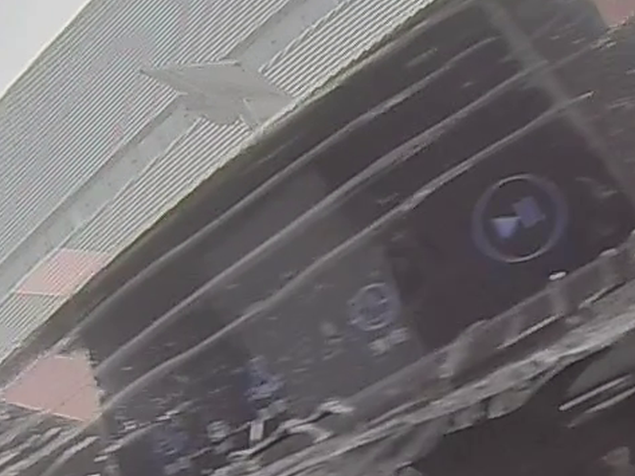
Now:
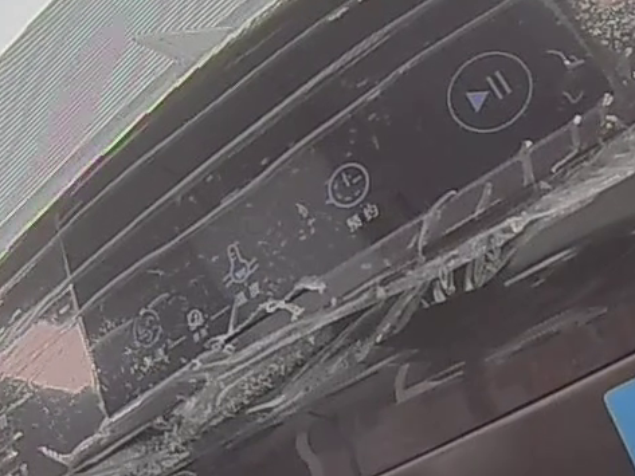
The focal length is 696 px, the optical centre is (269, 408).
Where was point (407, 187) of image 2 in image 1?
[434, 313]
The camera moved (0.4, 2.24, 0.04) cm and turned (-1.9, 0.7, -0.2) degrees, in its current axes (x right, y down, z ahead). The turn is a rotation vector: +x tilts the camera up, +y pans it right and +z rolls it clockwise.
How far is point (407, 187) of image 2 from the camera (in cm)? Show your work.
Match in image 1: (434, 313)
Lens distortion: too large to triangulate
Estimated depth ≈ 14.3 cm
